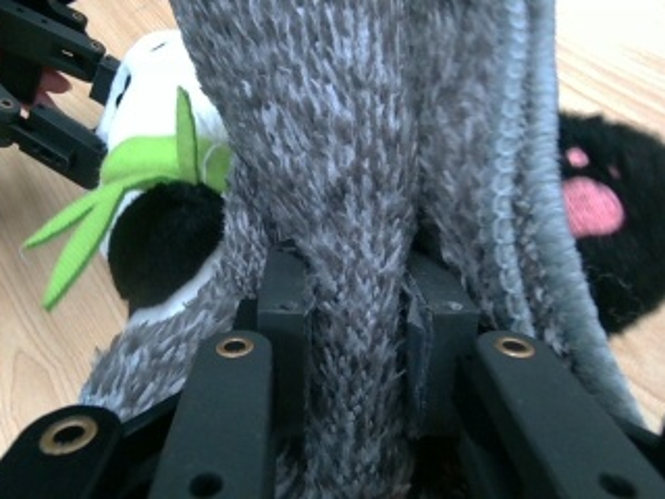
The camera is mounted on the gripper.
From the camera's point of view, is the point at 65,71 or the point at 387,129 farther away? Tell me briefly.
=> Farther: the point at 65,71
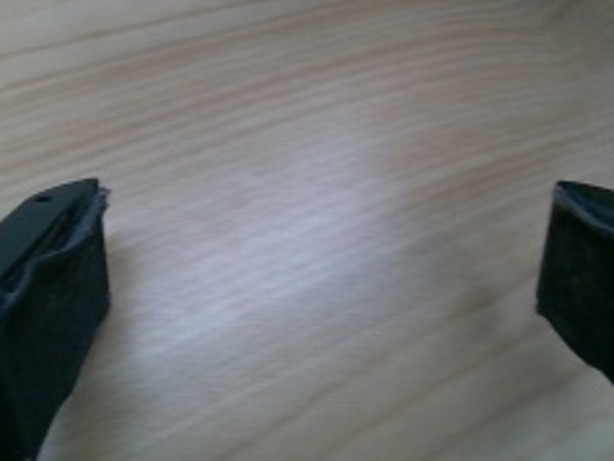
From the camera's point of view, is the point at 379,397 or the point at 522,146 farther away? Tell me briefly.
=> Farther: the point at 522,146
